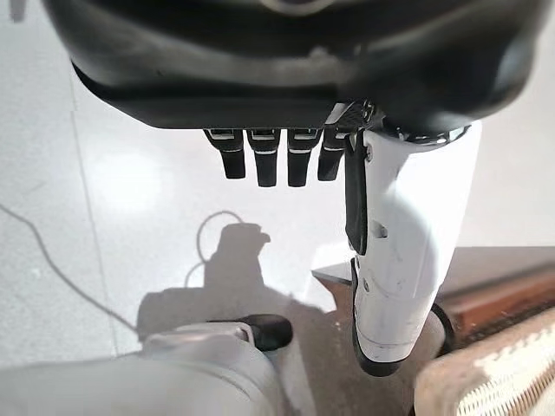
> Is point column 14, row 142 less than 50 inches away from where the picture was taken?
yep
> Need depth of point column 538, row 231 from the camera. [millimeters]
approx. 669 millimeters
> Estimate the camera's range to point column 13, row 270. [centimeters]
approx. 49.6 centimeters
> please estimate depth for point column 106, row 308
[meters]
approx. 0.499 meters
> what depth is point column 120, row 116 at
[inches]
approx. 23.7 inches
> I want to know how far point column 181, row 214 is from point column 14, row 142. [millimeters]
approx. 353 millimeters
